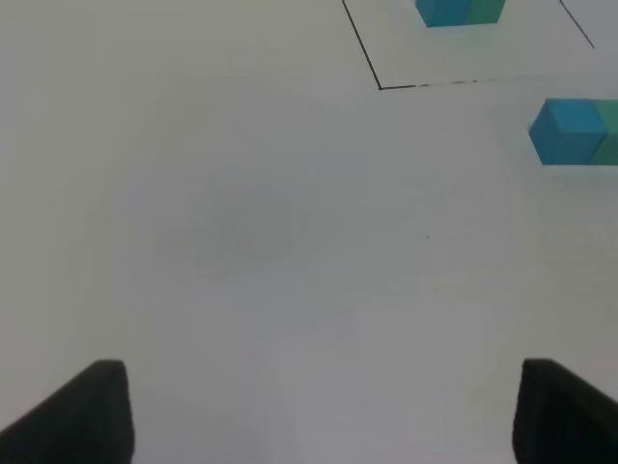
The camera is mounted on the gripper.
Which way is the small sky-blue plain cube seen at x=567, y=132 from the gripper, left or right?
Easy: right.
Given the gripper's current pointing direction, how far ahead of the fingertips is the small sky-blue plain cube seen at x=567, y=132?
Around 36.9cm to go.
